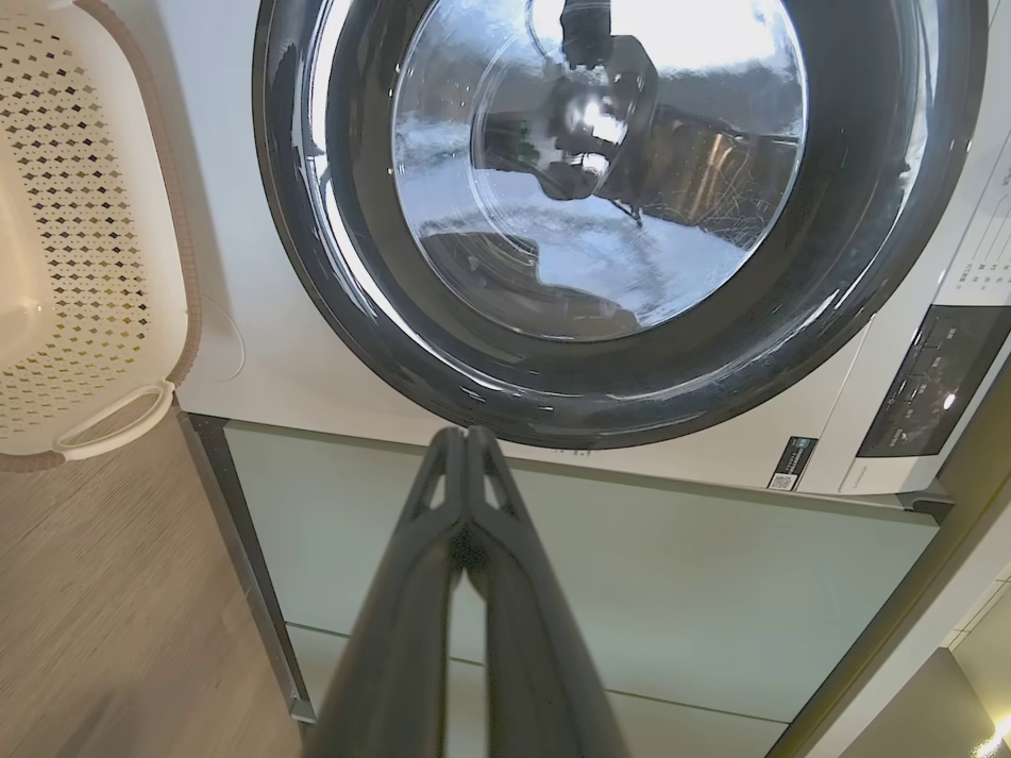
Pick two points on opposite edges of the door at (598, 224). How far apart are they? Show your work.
Real size ≈ 47.0 cm
Endpoints: (275, 224), (936, 224)
Apparent size = 936 - 275 = 661 px
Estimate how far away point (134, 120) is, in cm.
39.5
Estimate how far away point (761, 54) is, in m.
0.35
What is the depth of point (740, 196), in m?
0.39
